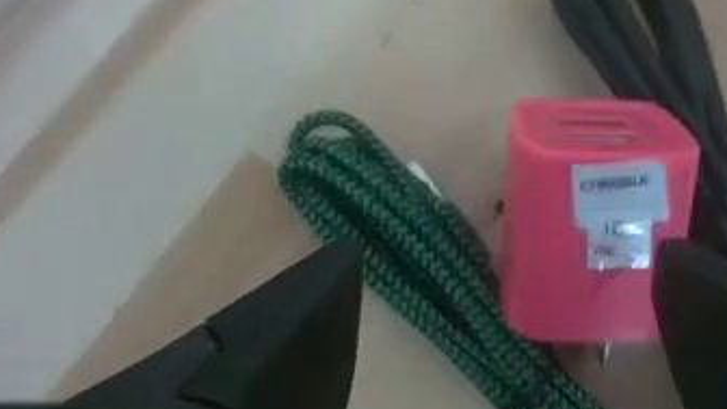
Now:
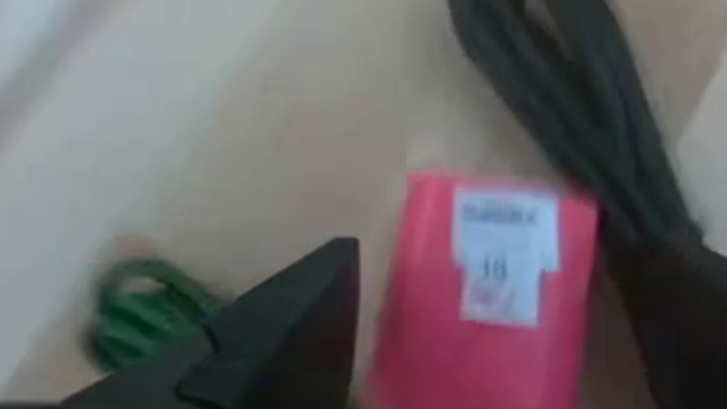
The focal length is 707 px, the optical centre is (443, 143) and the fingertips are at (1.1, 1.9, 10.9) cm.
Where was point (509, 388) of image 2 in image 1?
[625, 313]
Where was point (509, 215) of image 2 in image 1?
[622, 182]
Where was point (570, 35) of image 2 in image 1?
[659, 18]
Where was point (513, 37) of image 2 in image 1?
[616, 16]
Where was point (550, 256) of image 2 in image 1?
[661, 207]
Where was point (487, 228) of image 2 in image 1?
[604, 194]
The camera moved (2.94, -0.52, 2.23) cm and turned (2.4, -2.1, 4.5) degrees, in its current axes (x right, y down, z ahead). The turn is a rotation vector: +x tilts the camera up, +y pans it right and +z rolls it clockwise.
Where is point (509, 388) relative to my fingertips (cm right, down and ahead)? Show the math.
Match in image 1: (625, 313)
Lens distortion: small
With the camera's turn undone = (625, 313) rotated by (-2.4, 2.1, -4.5) degrees = (669, 330)
Disparity in x = 669 - 509 = 160 px
Pixels from centre = 669 - 443 = 226 px
Depth = (focal length * move right - pixels from centre * move ahead) / disparity = (707 * 2.94 - 226 * 2.23) / 160 = (2078.58 - 503.98) / 160 = 1574.6 / 160 = 9.8 cm
Right of the camera = (x - centre x) * depth / focal length = (509 - 443) * 9.8 / 707 = 0.9 cm
Down from the camera = (y - centre y) * depth / focal length = (388 - 143) * 9.8 / 707 = 3.4 cm
Offset = (right, down, depth) - fingertips = (0.9, 3.4, 9.8) - (1.1, 1.9, 10.9) = (-0.2, 1.5, -1.1) cm
Between the fingers? maybe
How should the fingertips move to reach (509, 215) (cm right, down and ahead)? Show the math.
Match in image 1: (622, 182)
Lens distortion: small
With the camera's turn undone = (622, 182) rotated by (-2.4, 2.1, -4.5) degrees = (654, 197)
Disparity in x = 654 - 509 = 145 px
Pixels from centre = 654 - 443 = 211 px
Depth = (focal length * move right - pixels from centre * move ahead) / disparity = (707 * 2.94 - 211 * 2.23) / 145 = (2078.58 - 470.53) / 145 = 1608.05 / 145 = 11.1 cm
Right of the camera = (x - centre x) * depth / focal length = (509 - 443) * 11.1 / 707 = 1.0 cm
Down from the camera = (y - centre y) * depth / focal length = (215 - 143) * 11.1 / 707 = 1.1 cm
Offset = (right, down, depth) - fingertips = (1.0, 1.1, 11.1) - (1.1, 1.9, 10.9) = (-0.1, -0.8, 0.2) cm
Between the fingers? yes
